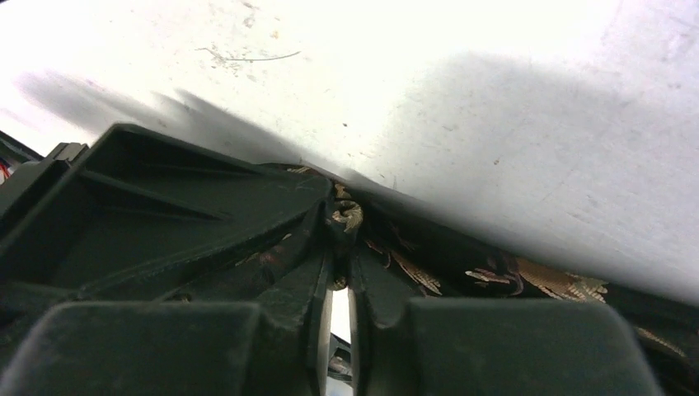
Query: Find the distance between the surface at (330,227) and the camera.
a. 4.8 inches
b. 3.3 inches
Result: a. 4.8 inches
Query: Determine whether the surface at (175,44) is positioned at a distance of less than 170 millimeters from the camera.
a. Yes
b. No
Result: a. Yes
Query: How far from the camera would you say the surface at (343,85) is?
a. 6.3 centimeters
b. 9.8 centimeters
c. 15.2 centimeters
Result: b. 9.8 centimeters
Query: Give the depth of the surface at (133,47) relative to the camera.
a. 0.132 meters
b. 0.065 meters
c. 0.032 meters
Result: a. 0.132 meters
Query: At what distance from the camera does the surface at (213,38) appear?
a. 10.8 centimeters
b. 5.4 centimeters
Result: a. 10.8 centimeters
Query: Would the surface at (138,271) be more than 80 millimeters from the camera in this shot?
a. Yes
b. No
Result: a. Yes
